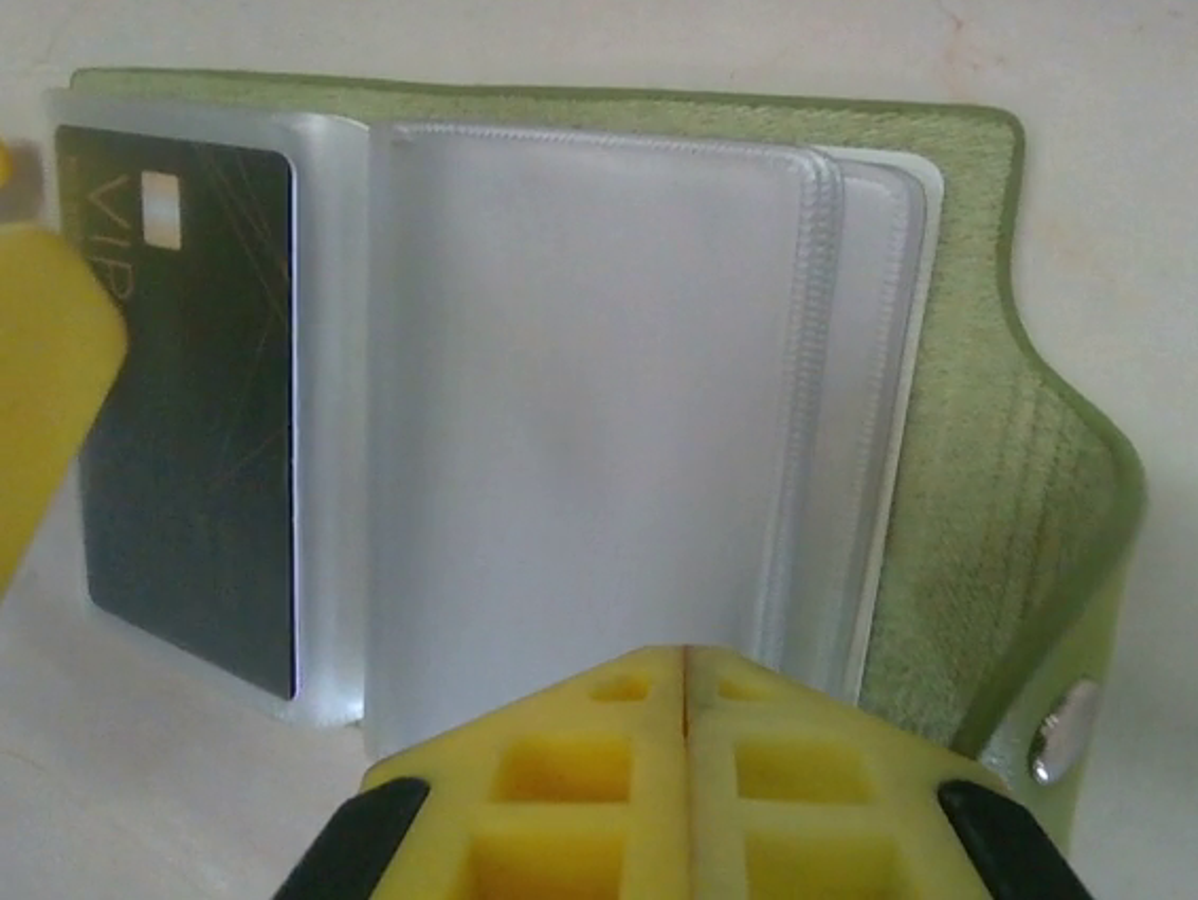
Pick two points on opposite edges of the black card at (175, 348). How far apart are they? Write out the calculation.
Real size: about 8.5 cm
Edges: (175, 140), (177, 644)
Size in pixels = sqrt((177 - 175)^2 + (644 - 140)^2) = 504 px
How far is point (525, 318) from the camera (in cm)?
10.7
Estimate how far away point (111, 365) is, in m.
0.085
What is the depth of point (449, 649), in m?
0.122
